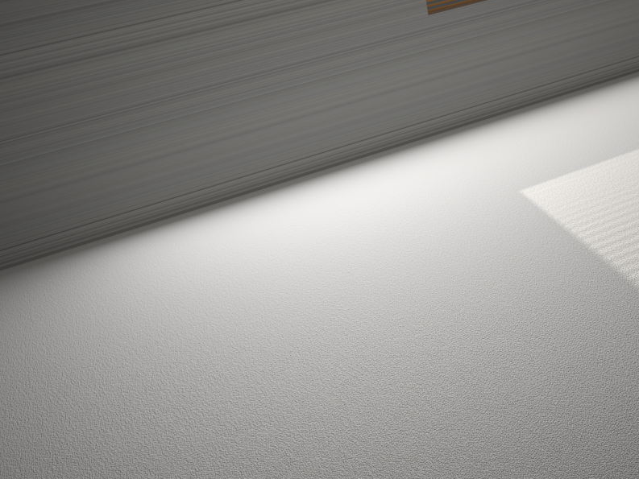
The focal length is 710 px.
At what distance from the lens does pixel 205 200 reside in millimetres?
3654

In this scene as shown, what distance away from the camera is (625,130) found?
344 cm

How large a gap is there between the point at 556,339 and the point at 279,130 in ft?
6.85

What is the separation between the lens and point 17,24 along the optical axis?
310 cm

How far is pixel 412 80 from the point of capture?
388 centimetres

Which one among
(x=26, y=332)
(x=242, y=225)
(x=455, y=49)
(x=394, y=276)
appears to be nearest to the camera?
(x=394, y=276)

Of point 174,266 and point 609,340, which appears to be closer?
point 609,340

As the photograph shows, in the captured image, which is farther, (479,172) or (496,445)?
(479,172)

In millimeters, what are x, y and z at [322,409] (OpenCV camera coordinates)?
(8, 443, 1903)

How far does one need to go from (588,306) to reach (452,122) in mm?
2134

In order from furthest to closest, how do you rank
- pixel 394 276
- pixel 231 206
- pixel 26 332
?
pixel 231 206 > pixel 26 332 > pixel 394 276

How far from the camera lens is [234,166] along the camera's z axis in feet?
12.0

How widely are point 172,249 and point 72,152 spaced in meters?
0.70

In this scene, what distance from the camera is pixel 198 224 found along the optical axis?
11.3 ft

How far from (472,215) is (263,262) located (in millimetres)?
860

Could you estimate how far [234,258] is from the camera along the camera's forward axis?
9.72 feet

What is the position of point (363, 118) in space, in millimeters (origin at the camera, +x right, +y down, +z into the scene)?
(241, -658, 3839)

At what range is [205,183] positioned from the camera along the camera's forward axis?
3.63 meters

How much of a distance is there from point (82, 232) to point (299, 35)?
57.4 inches

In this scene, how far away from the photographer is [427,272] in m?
2.49

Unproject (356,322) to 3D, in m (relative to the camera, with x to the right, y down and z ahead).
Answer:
(0.12, 0.26, 2.28)

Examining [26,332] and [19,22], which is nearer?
[26,332]

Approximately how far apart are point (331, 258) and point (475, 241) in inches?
21.6
